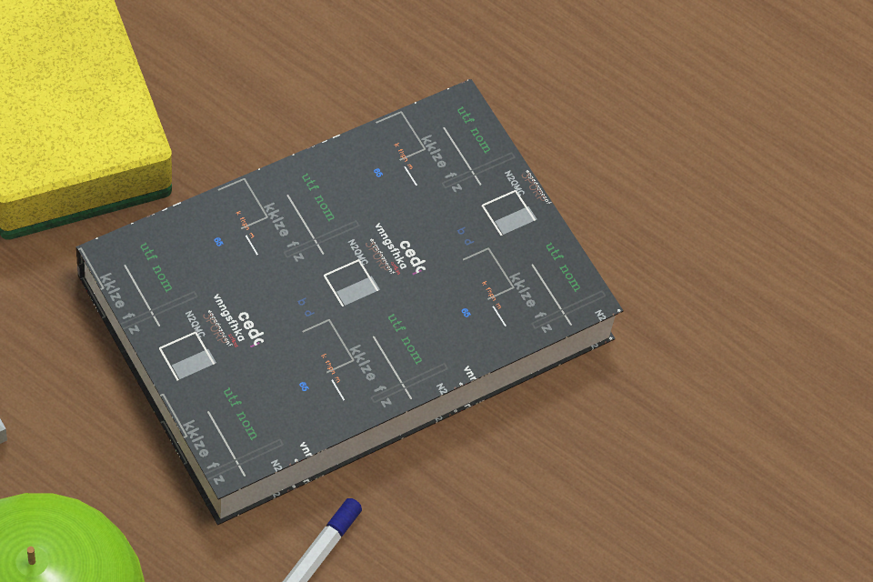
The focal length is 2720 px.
the book at x=346, y=297 depth from viewpoint = 41.3 in
distance from the point at x=607, y=475 to the book at x=346, y=297 = 4.8 in
range the point at x=5, y=423 to the point at x=857, y=222 = 13.9 in
sensor-to-point at x=607, y=475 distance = 41.3 in
distance from the point at x=214, y=342 to the point at x=562, y=201 = 6.4 in
camera depth of the point at x=285, y=280 = 41.4 in
the point at x=390, y=168 to the point at x=285, y=280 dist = 2.6 in
